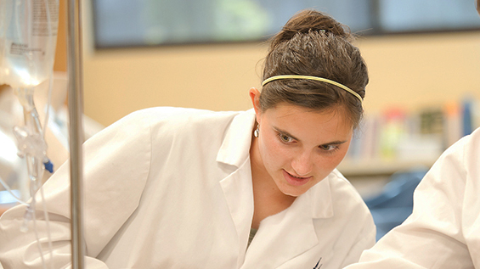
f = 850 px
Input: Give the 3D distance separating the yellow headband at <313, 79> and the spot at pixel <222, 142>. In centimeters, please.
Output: 23.1
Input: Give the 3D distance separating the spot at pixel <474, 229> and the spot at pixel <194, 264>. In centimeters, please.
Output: 43.7
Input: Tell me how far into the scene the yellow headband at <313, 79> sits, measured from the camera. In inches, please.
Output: 48.2
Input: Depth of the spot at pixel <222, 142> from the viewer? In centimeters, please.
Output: 137.9
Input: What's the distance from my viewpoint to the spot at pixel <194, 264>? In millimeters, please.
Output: 1307
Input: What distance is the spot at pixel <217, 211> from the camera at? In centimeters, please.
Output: 133.4
